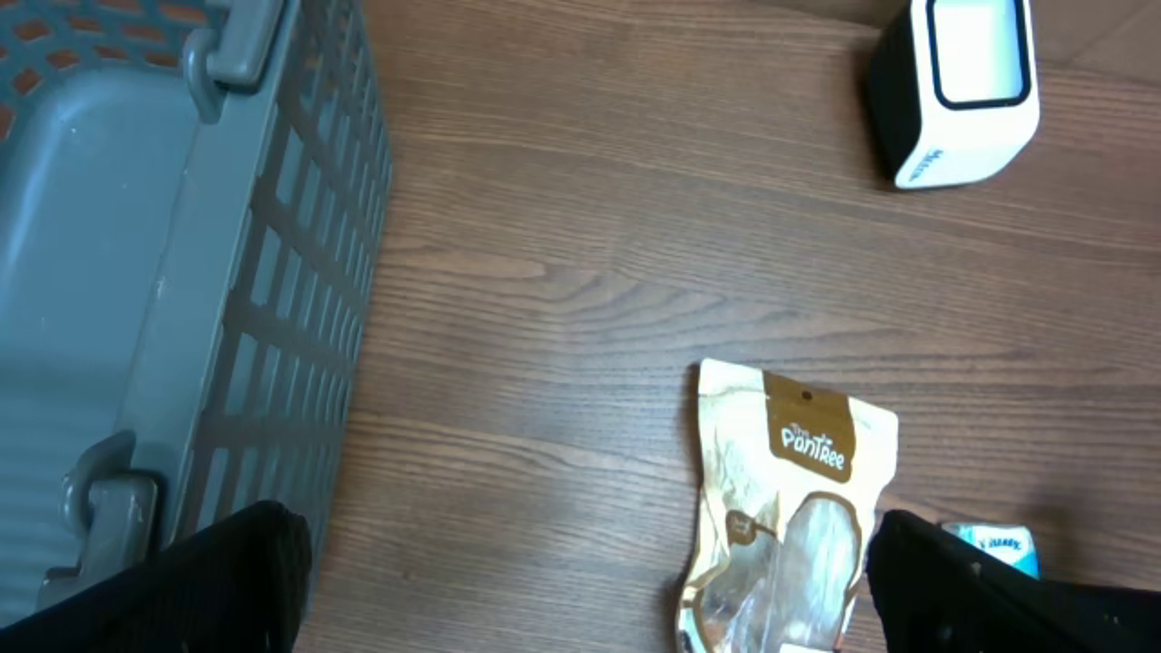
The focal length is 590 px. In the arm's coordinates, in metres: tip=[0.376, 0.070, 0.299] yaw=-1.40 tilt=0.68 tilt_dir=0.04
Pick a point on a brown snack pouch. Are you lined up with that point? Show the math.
Brown snack pouch: at (800, 443)
Where the gripper would land if lowered straight down: (534, 477)
Gap right in the picture ~ 0.166 m
Gap up in the picture ~ 0.022 m
Picture right, in the arm's axes = (cos(yaw), sin(yaw)) = (cos(-1.40), sin(-1.40)) = (0.170, -0.985)
Picture up, in the arm's axes = (-sin(yaw), cos(yaw)) = (0.985, 0.170)
Move = gap right * picture right + gap up * picture up = 0.166 * (0.170, -0.985) + 0.022 * (0.985, 0.170) = (0.050, -0.160) m
New position = tip + move = (0.376, 0.070) + (0.050, -0.160) = (0.426, -0.090) m
Length of the move = sqrt(0.050**2 + (-0.160)**2) = 0.168 m
Lined up (within 0.02 m)? 0.168 >= 0.02, so no
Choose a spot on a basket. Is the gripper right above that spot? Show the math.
Basket: at (131, 198)
Where the gripper would land if lowered straight down: (534, 477)
Gap right in the picture ~ -0.270 m
Gap up in the picture ~ 0.177 m
Picture right, in the arm's axes = (cos(yaw), sin(yaw)) = (cos(-1.40), sin(-1.40)) = (0.170, -0.985)
Picture up, in the arm's axes = (-sin(yaw), cos(yaw)) = (0.985, 0.170)
Move = gap right * picture right + gap up * picture up = -0.270 * (0.170, -0.985) + 0.177 * (0.985, 0.170) = (0.128, 0.296) m
New position = tip + move = (0.376, 0.070) + (0.128, 0.296) = (0.504, 0.366) m
Length of the move = sqrt(0.128**2 + 0.296**2) = 0.322 m
Lined up (within 0.02 m)? 0.322 >= 0.02, so no
